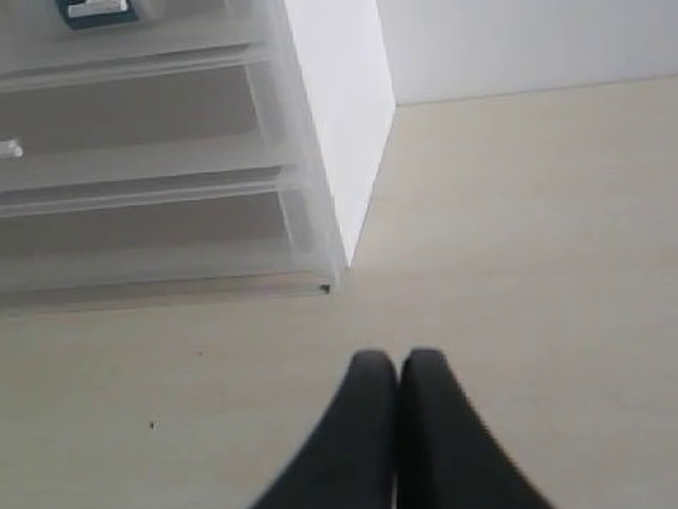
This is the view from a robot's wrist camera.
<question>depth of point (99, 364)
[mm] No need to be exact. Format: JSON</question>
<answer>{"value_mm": 485}</answer>
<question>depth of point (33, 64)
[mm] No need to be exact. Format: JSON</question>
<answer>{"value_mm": 466}</answer>
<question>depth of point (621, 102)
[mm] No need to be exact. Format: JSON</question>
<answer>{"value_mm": 610}</answer>
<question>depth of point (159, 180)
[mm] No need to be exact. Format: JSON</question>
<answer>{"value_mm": 493}</answer>
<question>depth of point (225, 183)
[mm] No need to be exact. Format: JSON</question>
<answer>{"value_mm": 481}</answer>
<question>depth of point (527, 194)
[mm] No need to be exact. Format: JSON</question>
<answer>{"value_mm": 534}</answer>
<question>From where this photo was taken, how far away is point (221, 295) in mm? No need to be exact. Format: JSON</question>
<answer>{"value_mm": 514}</answer>
